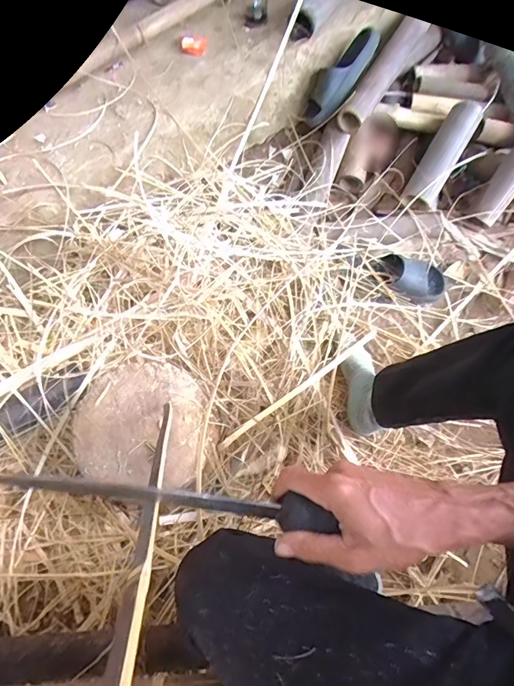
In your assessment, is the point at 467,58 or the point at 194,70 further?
the point at 467,58

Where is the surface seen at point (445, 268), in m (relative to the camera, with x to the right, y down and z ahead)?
(0.489, -0.194, 1.053)

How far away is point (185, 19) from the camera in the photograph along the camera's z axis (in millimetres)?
967

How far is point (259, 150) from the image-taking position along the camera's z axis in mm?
1099

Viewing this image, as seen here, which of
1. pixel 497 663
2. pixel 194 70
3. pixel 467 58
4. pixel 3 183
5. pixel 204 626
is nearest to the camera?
pixel 497 663

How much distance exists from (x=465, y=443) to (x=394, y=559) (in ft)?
2.212

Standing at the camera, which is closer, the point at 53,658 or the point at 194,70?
the point at 53,658

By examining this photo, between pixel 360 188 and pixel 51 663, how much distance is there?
115.5cm

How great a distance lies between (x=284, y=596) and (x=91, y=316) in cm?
69.8

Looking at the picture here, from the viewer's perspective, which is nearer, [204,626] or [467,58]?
[204,626]

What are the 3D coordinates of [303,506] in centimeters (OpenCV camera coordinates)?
(3.9, 13.5, 33.3)

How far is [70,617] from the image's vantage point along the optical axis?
75.4 cm

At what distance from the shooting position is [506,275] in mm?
1071

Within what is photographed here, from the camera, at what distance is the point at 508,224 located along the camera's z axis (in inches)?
43.66

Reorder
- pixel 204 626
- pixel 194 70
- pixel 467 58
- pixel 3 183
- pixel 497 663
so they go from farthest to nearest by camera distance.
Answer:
pixel 467 58 → pixel 194 70 → pixel 3 183 → pixel 204 626 → pixel 497 663

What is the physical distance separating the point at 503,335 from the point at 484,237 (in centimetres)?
67.0

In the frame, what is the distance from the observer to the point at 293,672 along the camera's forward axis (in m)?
0.367

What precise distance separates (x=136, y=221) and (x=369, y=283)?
569 millimetres

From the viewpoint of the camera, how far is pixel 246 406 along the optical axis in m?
0.866

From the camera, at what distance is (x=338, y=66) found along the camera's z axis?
103.2 cm

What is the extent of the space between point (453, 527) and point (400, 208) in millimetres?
926

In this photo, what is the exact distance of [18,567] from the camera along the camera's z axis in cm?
76.3

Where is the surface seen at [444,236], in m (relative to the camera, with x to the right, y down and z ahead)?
(0.495, -0.281, 1.073)
